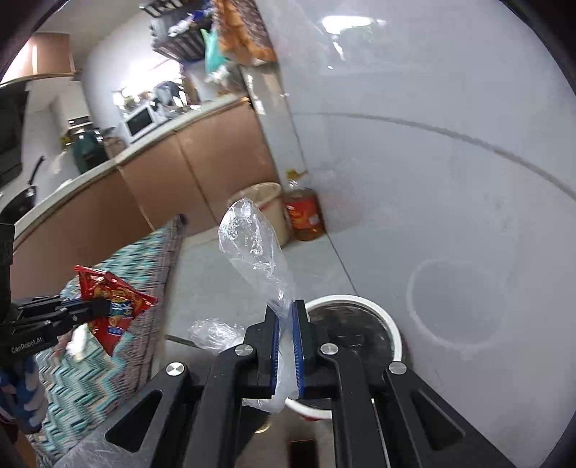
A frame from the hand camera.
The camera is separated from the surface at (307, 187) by 38.9 inches.
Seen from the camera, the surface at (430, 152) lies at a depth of 6.0 inches.
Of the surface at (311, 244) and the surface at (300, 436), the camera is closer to the surface at (300, 436).
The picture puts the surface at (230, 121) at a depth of 39.5 inches.
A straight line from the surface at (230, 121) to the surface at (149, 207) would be 29.0 inches long.
